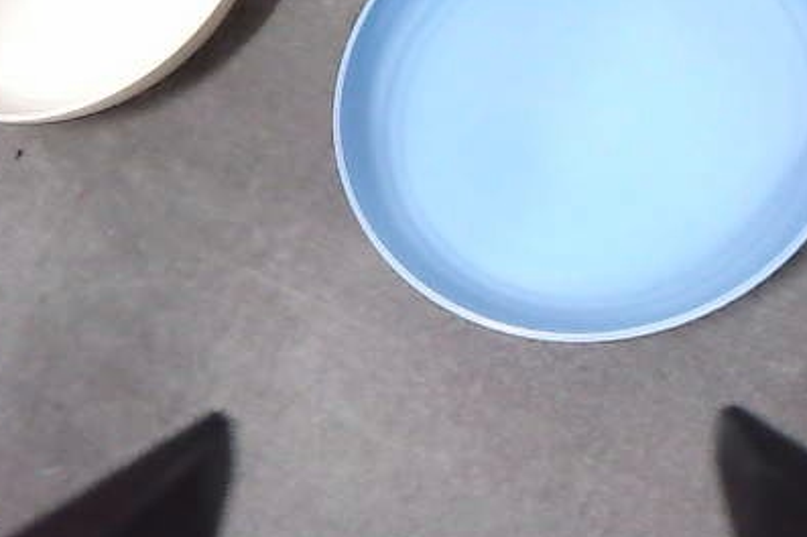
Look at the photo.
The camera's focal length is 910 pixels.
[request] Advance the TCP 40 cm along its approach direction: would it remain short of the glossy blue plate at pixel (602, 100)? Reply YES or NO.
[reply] NO
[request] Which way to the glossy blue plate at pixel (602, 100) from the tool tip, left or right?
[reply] right
